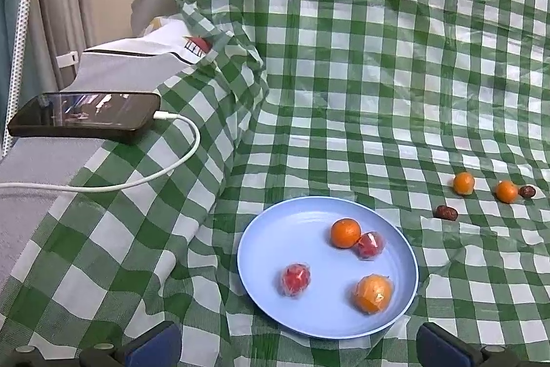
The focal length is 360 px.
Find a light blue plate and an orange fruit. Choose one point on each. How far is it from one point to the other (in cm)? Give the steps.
Light blue plate: at (291, 231), depth ≈ 43.3 cm
Orange fruit: at (345, 231), depth ≈ 41.7 cm
Difference in the image plane ≈ 6.3 cm
Depth difference = 43.3 − 41.7 = 1.6 cm
Total distance = √(difference in the image plane² + depth difference²) = √(6.3² + 1.6²) = 6.5 cm
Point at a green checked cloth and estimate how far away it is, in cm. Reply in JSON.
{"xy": [383, 55], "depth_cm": 60.1}
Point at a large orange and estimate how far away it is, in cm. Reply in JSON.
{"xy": [464, 181], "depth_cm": 51.6}
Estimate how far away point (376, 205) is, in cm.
48.1
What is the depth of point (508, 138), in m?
0.627
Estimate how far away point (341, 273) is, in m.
0.402
